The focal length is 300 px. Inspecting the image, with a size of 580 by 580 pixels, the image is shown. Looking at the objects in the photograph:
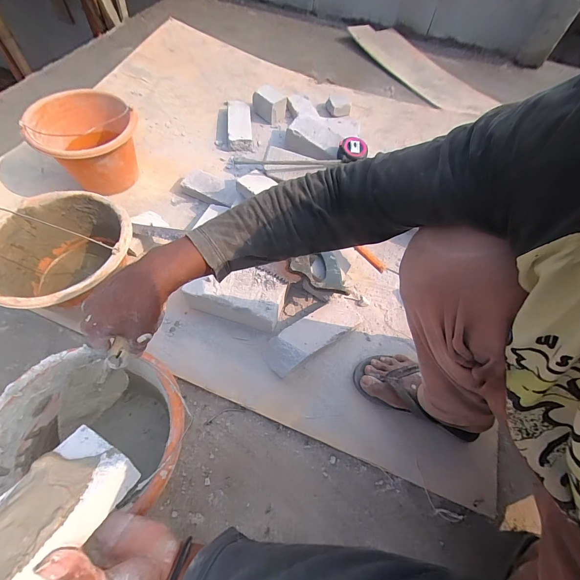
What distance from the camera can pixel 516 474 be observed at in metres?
0.550

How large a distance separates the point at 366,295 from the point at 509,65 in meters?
1.884

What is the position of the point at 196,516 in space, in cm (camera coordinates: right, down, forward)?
(-15.2, 36.7, 48.2)

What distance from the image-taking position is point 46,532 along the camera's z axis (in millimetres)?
230

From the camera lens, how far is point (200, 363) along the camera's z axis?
0.607 metres

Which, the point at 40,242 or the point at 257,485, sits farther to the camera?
the point at 40,242

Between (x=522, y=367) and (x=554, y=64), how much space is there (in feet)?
7.364

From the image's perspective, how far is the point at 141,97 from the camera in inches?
43.06

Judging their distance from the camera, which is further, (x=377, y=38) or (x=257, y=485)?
(x=377, y=38)

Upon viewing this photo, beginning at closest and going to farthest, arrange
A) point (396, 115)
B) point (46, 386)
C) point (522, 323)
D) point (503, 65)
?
point (522, 323)
point (46, 386)
point (396, 115)
point (503, 65)

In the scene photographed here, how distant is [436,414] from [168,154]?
1.016m

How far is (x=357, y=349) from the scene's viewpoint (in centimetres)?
63.7

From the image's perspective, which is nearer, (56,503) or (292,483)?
(56,503)

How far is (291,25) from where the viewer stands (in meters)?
1.812

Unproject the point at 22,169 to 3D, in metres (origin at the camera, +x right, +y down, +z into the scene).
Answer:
(-0.797, -0.359, 0.883)

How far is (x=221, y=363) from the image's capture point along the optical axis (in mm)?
610

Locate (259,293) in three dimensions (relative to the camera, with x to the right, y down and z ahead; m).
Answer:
(-0.063, 0.008, 0.610)

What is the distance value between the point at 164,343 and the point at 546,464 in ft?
2.016

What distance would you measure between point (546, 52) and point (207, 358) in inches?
90.68

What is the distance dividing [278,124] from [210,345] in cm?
86.3

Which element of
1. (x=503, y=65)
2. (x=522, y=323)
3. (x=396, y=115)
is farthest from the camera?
(x=503, y=65)

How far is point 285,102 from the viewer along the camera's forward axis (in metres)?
1.070

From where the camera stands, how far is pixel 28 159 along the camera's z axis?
0.893m
